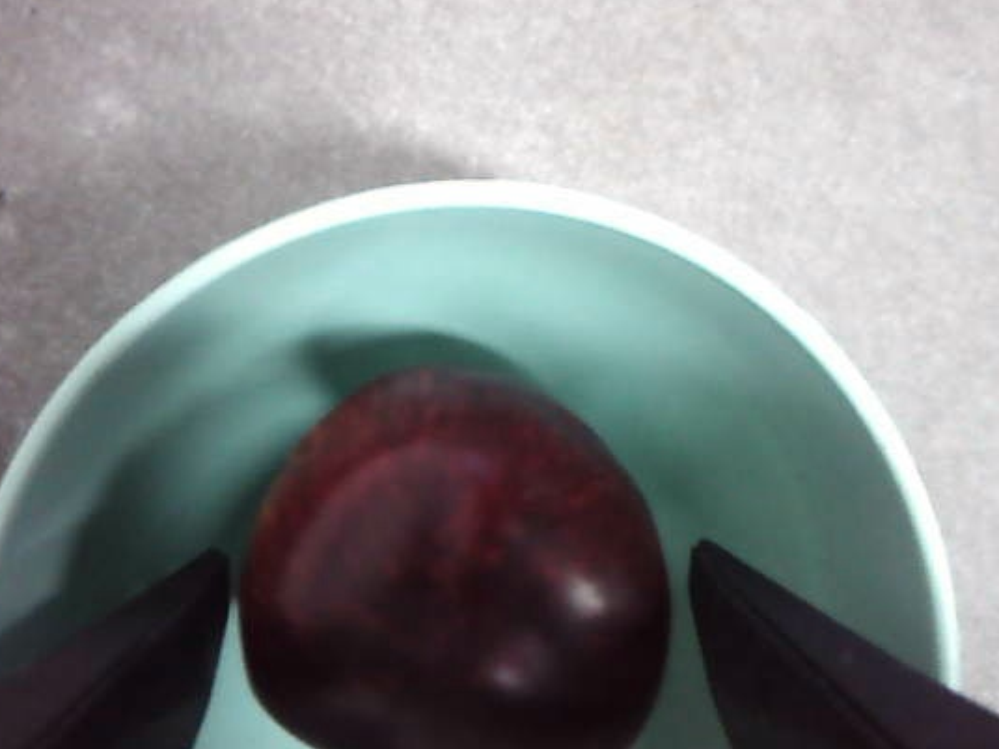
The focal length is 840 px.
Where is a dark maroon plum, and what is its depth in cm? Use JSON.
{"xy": [450, 597], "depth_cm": 9.7}
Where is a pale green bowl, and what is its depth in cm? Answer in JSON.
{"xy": [468, 200], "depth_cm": 10.5}
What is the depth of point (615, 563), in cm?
10.3
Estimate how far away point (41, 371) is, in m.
0.156
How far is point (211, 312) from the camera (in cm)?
10.9
